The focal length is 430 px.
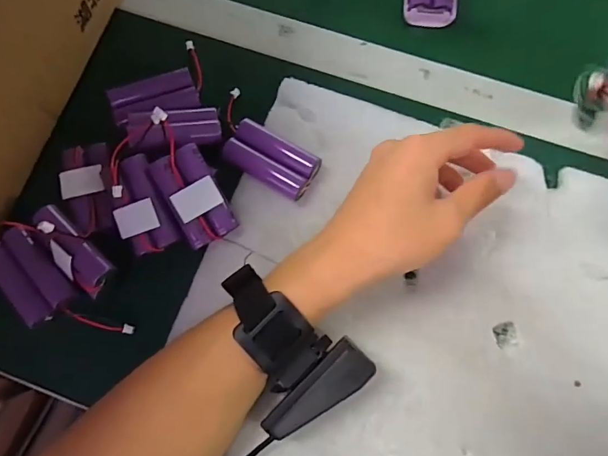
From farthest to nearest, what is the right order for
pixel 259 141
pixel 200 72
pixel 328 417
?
pixel 200 72, pixel 259 141, pixel 328 417

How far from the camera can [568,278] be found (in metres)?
0.306

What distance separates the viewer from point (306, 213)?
1.025 ft

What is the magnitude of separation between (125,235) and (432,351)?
0.222 m

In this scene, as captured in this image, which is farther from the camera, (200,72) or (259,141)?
(200,72)

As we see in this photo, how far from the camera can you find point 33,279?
11.38 inches

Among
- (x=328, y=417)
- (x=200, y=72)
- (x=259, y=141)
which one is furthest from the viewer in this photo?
(x=200, y=72)

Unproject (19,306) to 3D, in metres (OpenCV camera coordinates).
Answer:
(-0.192, 0.053, 0.282)

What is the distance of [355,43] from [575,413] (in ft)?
1.039

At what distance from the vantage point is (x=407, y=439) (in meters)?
0.273

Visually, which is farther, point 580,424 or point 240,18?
point 240,18

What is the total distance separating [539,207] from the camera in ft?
1.051

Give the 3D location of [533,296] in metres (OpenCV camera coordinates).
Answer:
(0.159, 0.047, 0.303)

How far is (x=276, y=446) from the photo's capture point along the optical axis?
27.1cm

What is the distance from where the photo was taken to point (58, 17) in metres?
0.290

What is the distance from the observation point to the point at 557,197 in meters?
0.324

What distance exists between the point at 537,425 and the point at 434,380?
0.071 meters

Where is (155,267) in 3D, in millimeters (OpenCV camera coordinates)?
(-104, 28, 296)

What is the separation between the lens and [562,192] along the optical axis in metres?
0.326

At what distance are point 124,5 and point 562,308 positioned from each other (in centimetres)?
42.2

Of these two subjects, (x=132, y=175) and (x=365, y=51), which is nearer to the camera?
(x=132, y=175)

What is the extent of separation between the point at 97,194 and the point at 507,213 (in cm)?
29.6
